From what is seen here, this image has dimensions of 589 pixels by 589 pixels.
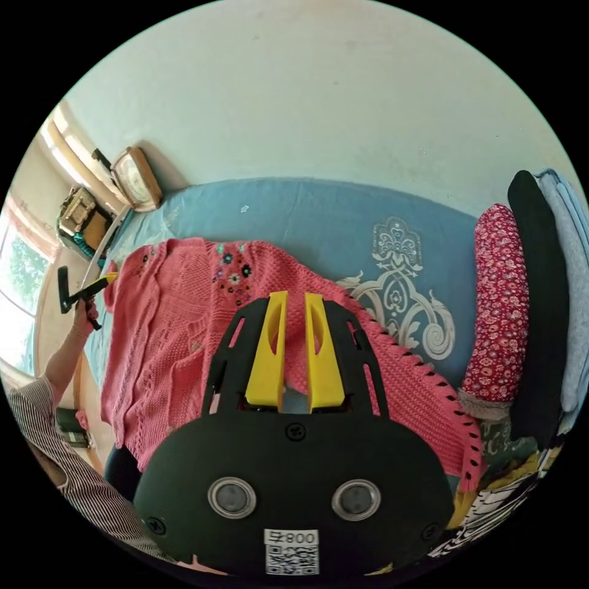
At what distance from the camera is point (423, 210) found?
263mm

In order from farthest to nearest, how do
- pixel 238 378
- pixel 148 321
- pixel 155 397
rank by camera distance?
pixel 148 321
pixel 155 397
pixel 238 378

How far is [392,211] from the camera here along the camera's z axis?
0.274 metres

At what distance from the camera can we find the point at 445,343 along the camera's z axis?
0.611 feet

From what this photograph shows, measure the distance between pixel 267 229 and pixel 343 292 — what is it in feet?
0.652

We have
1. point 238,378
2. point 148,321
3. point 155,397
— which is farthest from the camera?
point 148,321

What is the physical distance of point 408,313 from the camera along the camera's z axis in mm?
216

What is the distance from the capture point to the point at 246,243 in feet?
0.893

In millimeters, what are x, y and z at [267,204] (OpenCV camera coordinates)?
(-64, -208, 342)

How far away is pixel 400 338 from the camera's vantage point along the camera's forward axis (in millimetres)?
207

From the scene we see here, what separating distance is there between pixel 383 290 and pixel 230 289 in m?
0.247

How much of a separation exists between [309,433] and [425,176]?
17.77 inches

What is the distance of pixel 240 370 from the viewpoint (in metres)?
0.068

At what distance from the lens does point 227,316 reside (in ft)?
0.867

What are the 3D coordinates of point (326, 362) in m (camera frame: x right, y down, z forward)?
(0.013, 0.029, 0.073)

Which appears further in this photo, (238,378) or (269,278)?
(269,278)

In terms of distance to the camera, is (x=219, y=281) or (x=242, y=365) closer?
(x=242, y=365)

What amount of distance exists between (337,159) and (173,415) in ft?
2.031

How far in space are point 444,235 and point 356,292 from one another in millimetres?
220

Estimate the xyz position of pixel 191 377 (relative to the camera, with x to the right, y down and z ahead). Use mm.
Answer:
(-179, 133, 241)

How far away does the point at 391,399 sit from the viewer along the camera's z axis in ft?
0.570

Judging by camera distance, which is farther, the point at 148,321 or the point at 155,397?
the point at 148,321

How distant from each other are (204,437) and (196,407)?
0.265 m
